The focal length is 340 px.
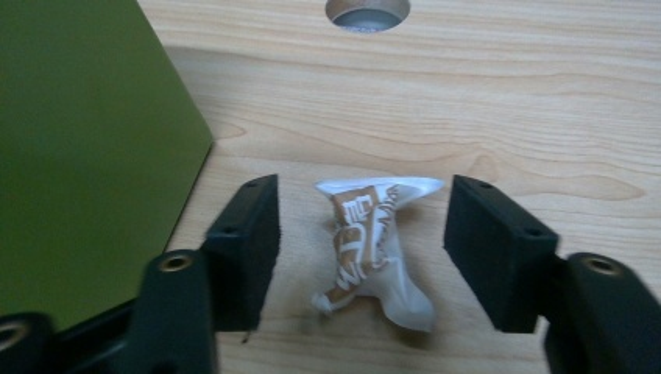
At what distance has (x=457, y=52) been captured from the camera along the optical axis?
176mm

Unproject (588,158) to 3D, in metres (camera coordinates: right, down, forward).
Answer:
(0.107, -0.012, 0.139)

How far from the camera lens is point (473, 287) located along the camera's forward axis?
0.085 metres

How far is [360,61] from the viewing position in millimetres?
177

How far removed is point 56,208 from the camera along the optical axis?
83mm

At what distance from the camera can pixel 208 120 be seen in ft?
0.534

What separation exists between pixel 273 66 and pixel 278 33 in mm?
28

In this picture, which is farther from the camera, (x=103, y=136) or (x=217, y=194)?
(x=217, y=194)

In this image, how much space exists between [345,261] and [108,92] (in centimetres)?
8.1

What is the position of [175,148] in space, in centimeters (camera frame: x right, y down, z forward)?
(-5.7, -1.4, 12.6)

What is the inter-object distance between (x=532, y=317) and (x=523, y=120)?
10.7cm

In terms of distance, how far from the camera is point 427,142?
14.8 cm

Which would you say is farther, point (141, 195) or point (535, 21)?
point (535, 21)

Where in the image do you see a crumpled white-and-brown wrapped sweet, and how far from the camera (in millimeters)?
[376, 246], 99 millimeters

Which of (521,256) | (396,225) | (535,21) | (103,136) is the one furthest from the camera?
(535,21)

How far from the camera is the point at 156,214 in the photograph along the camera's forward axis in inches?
4.73

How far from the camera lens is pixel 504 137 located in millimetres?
147

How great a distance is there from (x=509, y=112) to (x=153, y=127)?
147 millimetres
